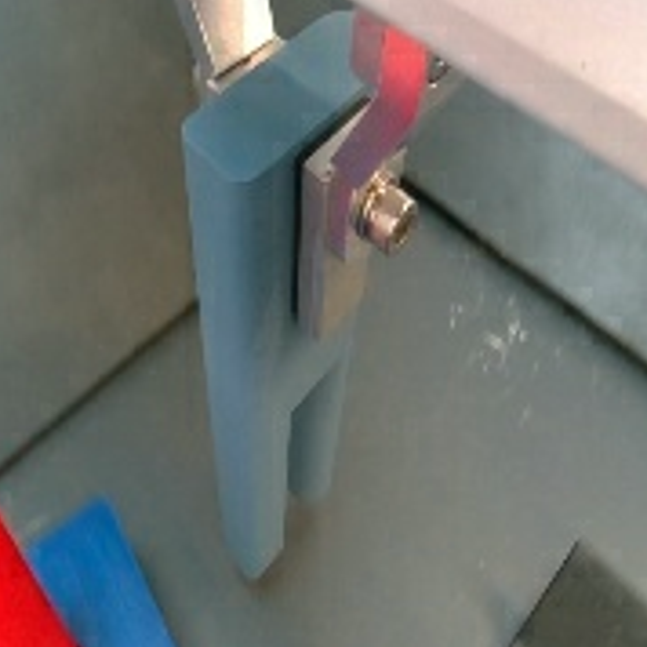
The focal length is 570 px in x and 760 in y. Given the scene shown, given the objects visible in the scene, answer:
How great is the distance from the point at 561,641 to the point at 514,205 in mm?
193

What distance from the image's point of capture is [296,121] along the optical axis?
0.123 m

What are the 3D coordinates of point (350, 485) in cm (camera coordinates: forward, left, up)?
(27.9, -1.3, -6.0)

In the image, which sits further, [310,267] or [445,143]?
[445,143]

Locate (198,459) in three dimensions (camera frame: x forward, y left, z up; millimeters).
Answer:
(278, 63, -51)

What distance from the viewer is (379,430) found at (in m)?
0.297

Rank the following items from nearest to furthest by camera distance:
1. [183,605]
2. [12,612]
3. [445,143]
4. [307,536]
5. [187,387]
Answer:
[12,612] < [183,605] < [307,536] < [187,387] < [445,143]

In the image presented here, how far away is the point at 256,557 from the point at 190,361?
0.112 meters

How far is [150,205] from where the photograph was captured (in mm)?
304

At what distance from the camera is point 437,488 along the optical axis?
283mm

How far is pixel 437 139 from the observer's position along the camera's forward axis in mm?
378

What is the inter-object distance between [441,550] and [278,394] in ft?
0.447

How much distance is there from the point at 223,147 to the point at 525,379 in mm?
248

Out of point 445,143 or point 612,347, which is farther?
point 445,143

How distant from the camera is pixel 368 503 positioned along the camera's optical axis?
0.275 metres

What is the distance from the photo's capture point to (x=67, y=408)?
0.276 meters

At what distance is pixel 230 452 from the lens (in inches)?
7.11

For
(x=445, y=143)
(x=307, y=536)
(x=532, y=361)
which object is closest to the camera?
(x=307, y=536)

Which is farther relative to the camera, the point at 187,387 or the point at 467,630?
the point at 187,387

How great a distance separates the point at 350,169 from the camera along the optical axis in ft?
0.389

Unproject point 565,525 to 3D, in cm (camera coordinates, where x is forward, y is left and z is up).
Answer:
(28.0, -11.5, -7.3)

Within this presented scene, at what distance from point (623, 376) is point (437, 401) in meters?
0.106

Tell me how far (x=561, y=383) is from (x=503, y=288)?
0.183 ft
